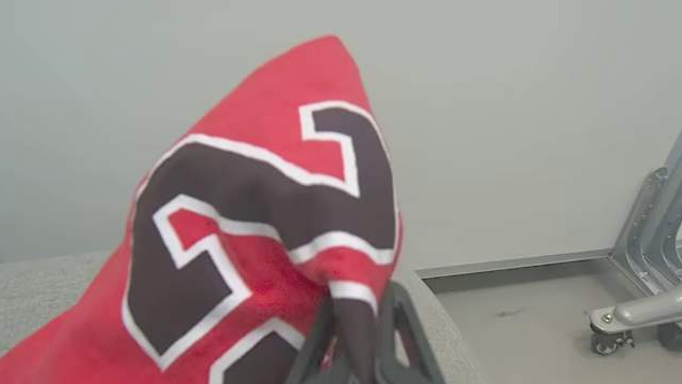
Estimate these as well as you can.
Query: Estimate depth: point (147, 99). A rough figure will do. Spell it out.
Result: fifty-eight centimetres
Query: How far is point (508, 47) from point (84, 82)? A rough figure will do. Spell it out.
Result: forty-seven centimetres
Query: Length of the straight line joining point (437, 87) and point (533, 144)? A rough figure will do. Spell it out.
Result: eighteen centimetres
Query: camera to point (67, 37) distance pls
A rough figure will do. Spell it out.
Result: fifty-three centimetres
Query: Tell me how far into the scene point (508, 47) sits, measured from the camera. A rough figure will do. Spell it out.
Result: sixty-five centimetres
Query: what is distance of point (383, 25) to the camera
A rough figure will do. Spell it out.
Result: sixty centimetres
